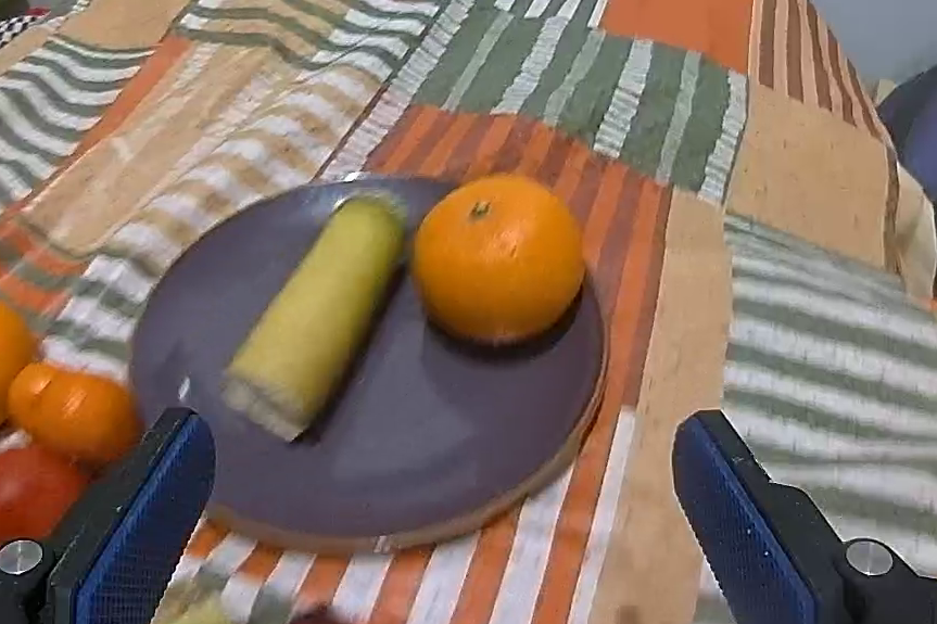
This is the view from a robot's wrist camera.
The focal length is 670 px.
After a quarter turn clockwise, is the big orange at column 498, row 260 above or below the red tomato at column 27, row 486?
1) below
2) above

1

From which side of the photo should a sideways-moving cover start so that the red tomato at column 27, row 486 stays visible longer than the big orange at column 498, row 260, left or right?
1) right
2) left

1

